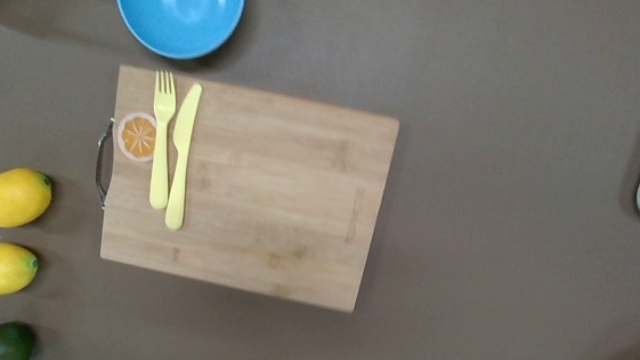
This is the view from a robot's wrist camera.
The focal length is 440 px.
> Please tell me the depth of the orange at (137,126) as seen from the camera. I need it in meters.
Depth: 0.512 m.
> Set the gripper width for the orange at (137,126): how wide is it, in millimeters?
Probably around 44 mm.
